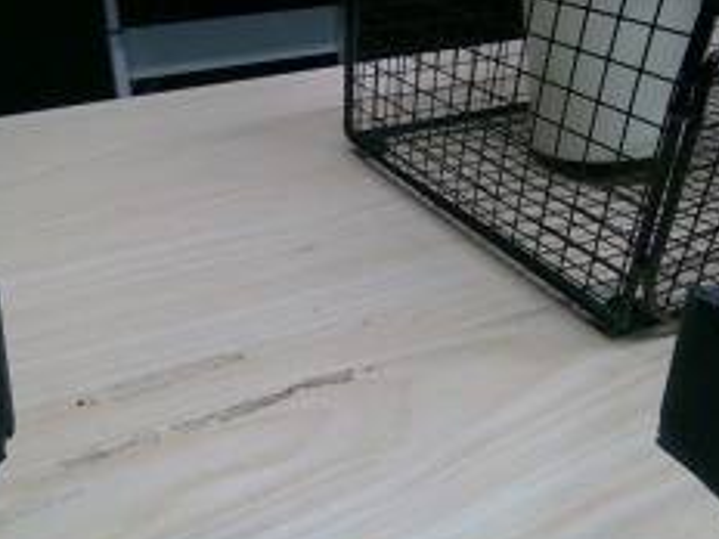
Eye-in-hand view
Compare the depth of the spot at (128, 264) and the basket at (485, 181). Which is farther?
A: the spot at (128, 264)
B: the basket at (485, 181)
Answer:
B
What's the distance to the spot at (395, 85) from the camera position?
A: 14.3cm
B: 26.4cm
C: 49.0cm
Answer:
C
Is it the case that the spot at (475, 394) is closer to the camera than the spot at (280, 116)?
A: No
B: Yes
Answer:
B
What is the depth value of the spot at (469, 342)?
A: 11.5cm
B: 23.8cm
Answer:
B
